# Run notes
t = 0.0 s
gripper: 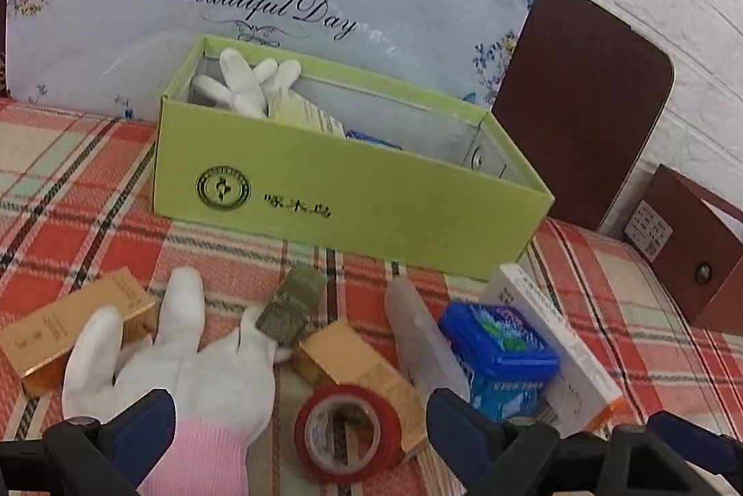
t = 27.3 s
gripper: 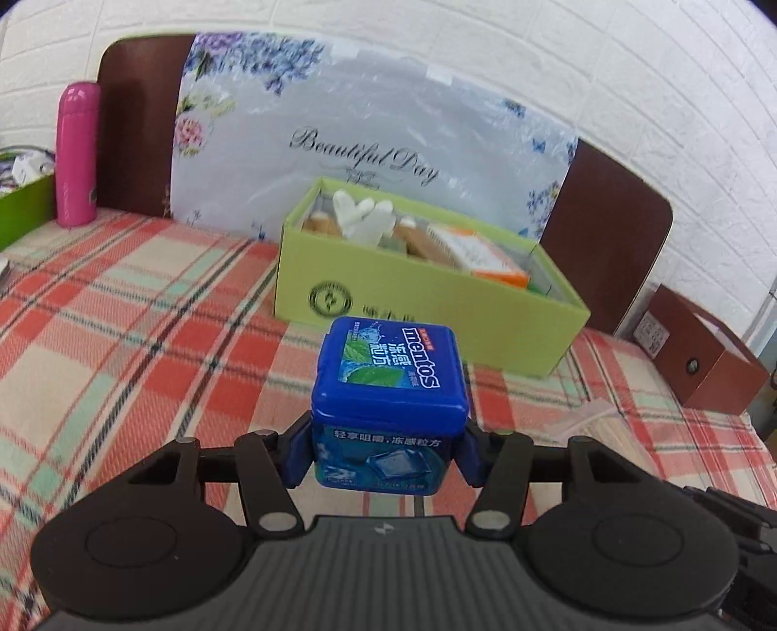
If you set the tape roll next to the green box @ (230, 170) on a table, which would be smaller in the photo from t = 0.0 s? tape roll
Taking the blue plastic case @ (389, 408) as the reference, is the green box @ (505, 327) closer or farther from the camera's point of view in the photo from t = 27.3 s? farther
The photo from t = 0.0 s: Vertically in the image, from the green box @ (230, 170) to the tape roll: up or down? down
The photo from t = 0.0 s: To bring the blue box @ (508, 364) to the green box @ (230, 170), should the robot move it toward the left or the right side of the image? left
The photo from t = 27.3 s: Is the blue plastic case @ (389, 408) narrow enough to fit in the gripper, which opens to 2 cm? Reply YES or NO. NO.
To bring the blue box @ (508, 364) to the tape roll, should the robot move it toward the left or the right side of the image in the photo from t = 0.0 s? left
